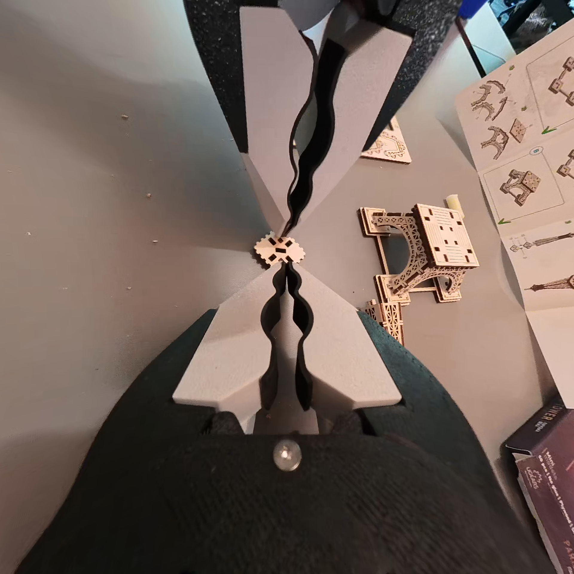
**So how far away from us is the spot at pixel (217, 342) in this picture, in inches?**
about 3.2 inches

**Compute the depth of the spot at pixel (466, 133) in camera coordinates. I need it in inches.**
about 11.0 inches

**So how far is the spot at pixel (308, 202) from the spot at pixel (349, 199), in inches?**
about 3.4 inches

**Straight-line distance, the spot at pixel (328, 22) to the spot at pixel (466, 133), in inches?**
about 10.8 inches

